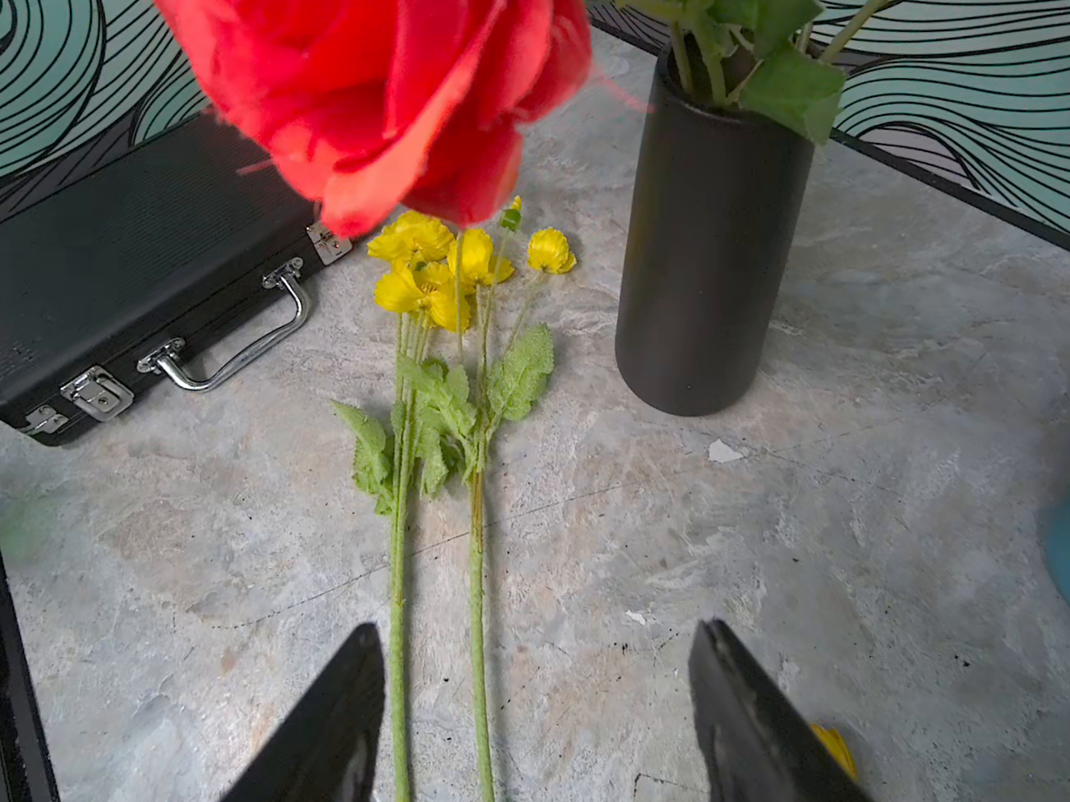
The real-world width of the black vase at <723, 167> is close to 3 inches.
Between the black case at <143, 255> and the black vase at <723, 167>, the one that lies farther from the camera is the black case.
